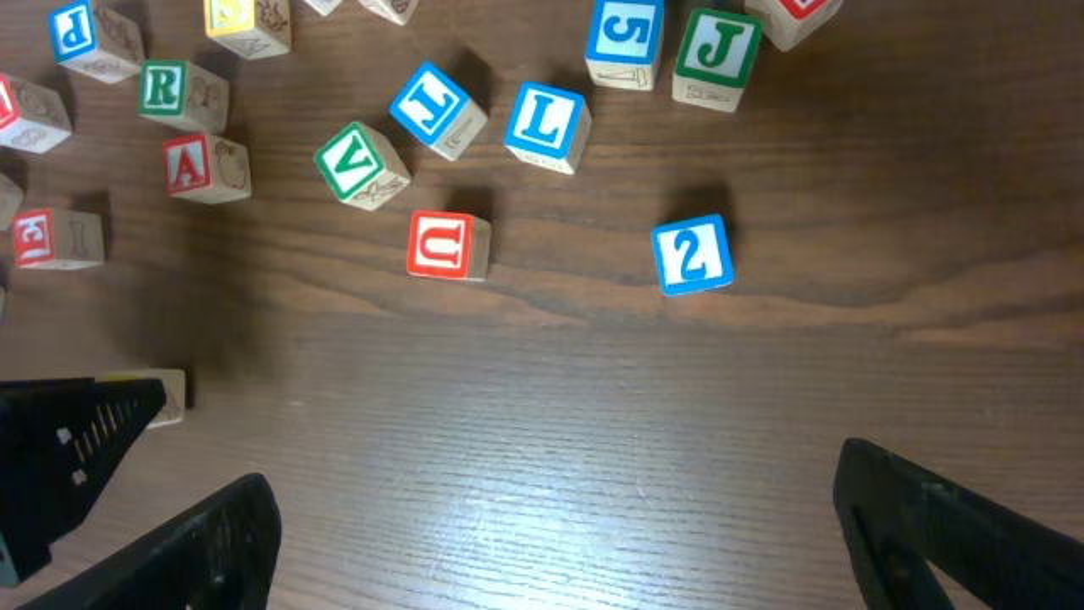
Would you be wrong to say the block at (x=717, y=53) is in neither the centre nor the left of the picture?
no

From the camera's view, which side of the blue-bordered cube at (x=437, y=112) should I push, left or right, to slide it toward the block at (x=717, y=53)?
left

